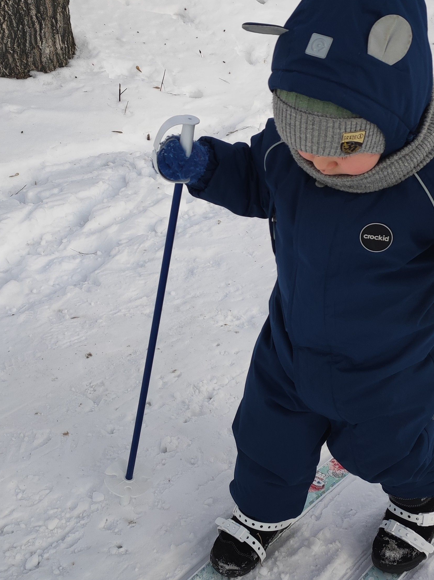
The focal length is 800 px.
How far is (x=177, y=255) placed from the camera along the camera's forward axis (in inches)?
134

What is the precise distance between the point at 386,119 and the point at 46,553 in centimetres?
142

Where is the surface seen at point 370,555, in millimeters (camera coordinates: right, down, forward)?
(403, 694, 2104)

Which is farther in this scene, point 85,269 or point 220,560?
point 85,269

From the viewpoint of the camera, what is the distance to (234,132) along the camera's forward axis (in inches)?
171

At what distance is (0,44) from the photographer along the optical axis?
4.48 metres

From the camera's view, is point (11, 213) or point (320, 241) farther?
point (11, 213)

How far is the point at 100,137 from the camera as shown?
4.20 m

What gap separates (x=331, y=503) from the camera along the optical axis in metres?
2.28

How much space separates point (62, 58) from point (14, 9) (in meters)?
0.44

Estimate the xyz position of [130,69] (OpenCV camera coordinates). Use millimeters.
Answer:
(-521, -1335, 4814)

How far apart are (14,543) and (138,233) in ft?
5.45

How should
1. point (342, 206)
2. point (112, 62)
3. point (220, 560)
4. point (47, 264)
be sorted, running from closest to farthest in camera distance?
point (342, 206), point (220, 560), point (47, 264), point (112, 62)

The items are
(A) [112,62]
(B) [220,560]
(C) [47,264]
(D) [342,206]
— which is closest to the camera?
(D) [342,206]

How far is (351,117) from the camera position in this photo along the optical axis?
4.89 feet

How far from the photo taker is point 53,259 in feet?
10.9

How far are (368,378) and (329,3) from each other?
0.80 meters

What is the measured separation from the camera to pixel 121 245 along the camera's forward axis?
11.3 ft

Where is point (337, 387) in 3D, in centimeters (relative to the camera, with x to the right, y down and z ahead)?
(27, 22, 179)

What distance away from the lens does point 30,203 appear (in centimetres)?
361

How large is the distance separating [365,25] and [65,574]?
151cm

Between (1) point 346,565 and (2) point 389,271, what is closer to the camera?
(2) point 389,271

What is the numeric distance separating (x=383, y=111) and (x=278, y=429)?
2.70ft
